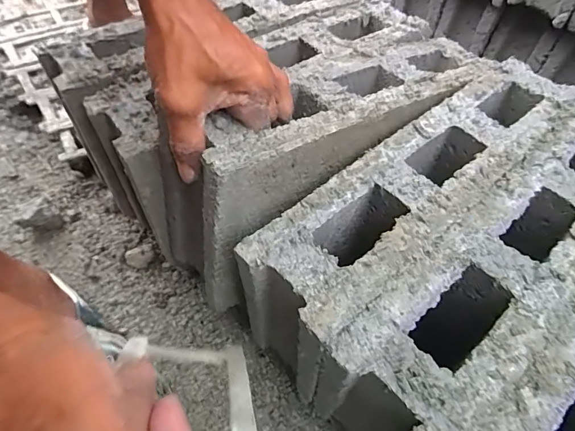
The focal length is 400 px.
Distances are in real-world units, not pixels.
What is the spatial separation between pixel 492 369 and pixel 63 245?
55.3cm

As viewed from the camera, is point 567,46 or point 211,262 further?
point 567,46

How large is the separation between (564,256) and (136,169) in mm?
347

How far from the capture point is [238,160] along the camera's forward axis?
0.274 meters

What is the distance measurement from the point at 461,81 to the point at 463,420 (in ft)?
1.109

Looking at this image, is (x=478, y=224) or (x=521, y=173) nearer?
(x=478, y=224)

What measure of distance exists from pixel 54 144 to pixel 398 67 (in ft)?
1.884

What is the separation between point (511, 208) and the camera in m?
0.321

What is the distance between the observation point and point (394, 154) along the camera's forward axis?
348 mm

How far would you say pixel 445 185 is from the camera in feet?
1.086

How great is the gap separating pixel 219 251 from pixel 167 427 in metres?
0.154

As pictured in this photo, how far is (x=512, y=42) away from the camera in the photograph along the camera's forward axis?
64.8cm

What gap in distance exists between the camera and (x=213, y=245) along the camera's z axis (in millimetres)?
320

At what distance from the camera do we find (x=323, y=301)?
0.265 m

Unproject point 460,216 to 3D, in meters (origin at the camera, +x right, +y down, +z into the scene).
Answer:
(0.138, 0.001, 0.312)

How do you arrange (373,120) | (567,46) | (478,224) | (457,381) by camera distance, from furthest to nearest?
(567,46) > (373,120) > (478,224) > (457,381)

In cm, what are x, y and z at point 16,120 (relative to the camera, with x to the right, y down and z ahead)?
(-45.5, -15.9, 69.5)

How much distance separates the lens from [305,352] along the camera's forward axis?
0.977ft

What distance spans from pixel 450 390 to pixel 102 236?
504mm

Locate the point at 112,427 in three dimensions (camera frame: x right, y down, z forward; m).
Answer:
(-0.068, 0.083, 0.159)

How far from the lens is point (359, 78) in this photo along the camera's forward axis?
0.406m

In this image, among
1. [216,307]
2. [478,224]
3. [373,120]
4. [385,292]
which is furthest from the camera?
[216,307]

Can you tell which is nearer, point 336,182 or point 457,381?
point 457,381
